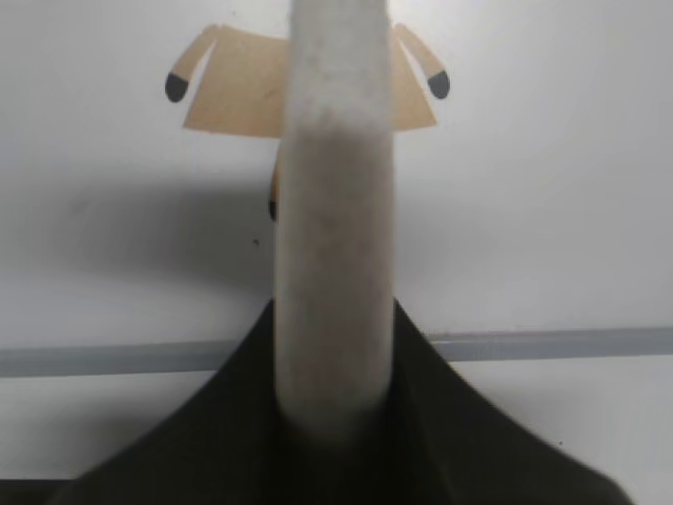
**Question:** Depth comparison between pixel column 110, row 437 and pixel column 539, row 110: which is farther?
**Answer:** Pixel column 110, row 437

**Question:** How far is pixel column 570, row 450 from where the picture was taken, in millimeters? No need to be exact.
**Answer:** Around 150 mm

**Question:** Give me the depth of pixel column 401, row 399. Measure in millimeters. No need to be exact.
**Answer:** Around 81 mm

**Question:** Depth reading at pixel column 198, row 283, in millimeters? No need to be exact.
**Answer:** Around 135 mm

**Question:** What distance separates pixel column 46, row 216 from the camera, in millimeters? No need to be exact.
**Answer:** Around 131 mm

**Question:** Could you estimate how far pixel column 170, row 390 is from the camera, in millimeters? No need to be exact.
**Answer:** Around 147 mm

